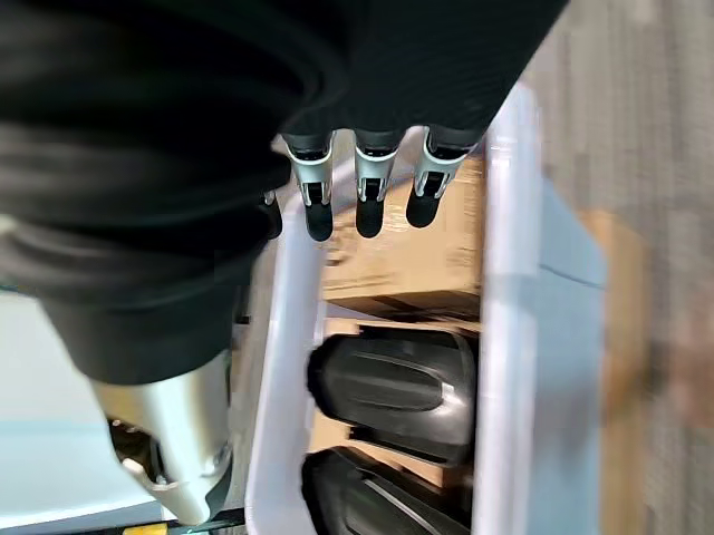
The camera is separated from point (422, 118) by 8.4 cm.
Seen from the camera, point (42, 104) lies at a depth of 4.1 cm.
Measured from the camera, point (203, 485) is 10.1 cm away.
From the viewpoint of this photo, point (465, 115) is 8.4 cm away.
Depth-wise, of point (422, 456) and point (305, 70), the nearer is point (305, 70).
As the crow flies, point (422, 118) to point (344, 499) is 44.3 cm.
